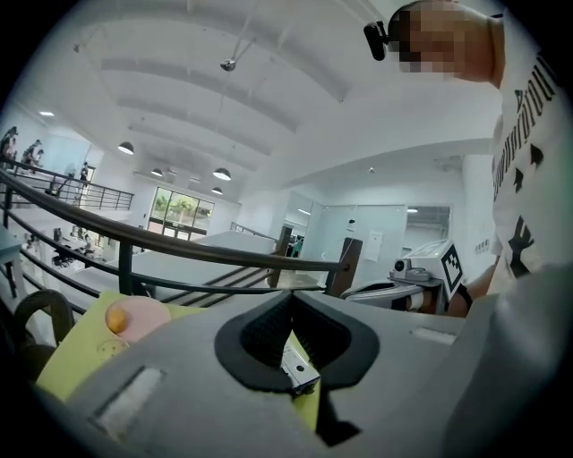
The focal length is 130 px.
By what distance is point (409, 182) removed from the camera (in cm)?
230.2

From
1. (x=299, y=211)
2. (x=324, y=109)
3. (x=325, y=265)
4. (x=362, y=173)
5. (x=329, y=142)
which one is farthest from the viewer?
(x=299, y=211)

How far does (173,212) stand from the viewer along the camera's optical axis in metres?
5.573

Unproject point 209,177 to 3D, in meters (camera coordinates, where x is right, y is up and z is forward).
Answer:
(-3.971, 2.311, 5.882)

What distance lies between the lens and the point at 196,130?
3373 millimetres

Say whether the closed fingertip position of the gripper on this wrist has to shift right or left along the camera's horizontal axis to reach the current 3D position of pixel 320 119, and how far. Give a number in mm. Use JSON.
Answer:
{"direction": "right", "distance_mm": 620}

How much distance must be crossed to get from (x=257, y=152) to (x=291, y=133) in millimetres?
1543

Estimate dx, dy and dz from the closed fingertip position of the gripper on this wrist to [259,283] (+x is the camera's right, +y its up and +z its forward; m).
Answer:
(-0.558, -1.019, 2.185)

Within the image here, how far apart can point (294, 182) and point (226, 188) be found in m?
5.063

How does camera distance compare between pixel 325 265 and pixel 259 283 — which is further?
pixel 259 283

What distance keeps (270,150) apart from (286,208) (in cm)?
225.7

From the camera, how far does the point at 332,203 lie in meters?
4.148

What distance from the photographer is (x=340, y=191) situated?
3.942 metres

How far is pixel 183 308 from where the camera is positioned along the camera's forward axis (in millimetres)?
453

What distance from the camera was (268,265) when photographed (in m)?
0.790

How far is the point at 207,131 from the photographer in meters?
3.472

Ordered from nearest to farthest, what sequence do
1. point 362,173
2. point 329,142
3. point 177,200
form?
point 329,142 → point 362,173 → point 177,200

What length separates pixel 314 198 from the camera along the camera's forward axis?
430.7 centimetres

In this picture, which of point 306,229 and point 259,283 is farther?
point 306,229

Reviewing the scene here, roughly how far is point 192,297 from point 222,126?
4.516 m

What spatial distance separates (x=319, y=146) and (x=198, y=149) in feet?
15.672

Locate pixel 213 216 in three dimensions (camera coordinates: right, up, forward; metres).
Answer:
(-3.855, 0.372, 6.299)

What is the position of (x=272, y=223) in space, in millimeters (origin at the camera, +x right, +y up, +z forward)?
(-458, 29, 3619)

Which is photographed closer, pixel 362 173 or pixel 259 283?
pixel 259 283

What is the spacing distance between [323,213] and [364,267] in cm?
219.7

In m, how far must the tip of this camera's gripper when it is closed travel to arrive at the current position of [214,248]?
0.654

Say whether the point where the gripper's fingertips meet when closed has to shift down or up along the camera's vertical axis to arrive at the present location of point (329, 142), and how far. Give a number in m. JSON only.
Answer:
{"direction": "up", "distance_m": 1.368}
